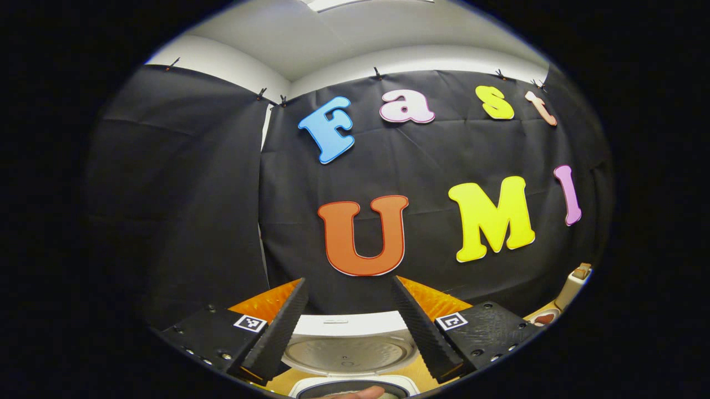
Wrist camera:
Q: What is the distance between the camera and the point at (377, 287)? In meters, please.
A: approximately 0.514 meters
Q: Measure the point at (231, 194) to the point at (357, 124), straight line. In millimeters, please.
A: approximately 598 millimeters
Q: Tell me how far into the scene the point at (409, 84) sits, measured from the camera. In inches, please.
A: approximately 25.4 inches
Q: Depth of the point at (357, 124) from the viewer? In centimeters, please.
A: approximately 67.6 centimeters
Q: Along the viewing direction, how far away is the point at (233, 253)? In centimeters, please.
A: approximately 50.9 centimeters
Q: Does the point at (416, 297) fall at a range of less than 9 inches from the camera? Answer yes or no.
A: yes
